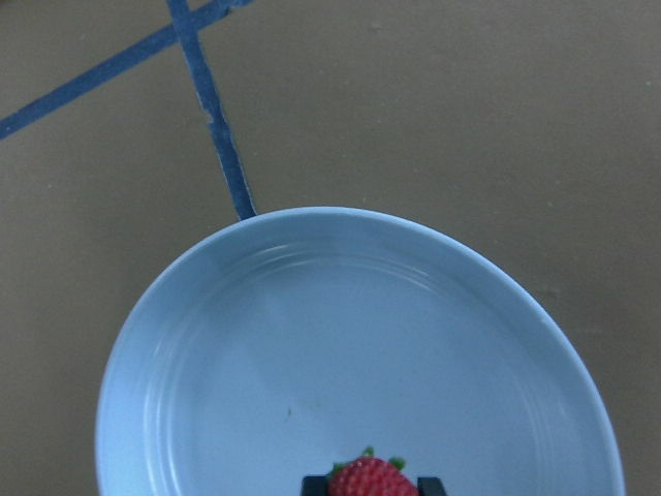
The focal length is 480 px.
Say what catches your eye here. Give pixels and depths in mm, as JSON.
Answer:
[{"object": "single strawberry", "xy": [370, 482], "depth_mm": 145}]

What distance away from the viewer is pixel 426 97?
19.4 centimetres

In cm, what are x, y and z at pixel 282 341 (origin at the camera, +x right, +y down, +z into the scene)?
(-2.1, 4.1, 20.6)

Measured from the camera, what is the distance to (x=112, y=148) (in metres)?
0.23

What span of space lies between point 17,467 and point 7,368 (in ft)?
0.17

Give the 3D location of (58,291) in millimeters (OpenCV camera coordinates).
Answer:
(-141, 23, 245)

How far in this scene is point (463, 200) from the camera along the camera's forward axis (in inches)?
7.46

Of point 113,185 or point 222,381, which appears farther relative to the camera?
point 113,185

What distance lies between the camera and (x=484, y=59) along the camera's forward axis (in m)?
0.19

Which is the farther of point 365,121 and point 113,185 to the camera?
point 113,185

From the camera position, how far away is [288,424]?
205 mm

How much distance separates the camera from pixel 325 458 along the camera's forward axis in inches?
7.90

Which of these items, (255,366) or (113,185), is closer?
(255,366)

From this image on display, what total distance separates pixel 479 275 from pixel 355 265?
0.163ft

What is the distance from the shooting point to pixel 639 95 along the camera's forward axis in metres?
0.17

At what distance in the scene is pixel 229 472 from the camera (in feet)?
0.70

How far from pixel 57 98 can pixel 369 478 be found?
0.23m

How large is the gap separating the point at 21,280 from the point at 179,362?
0.11 meters
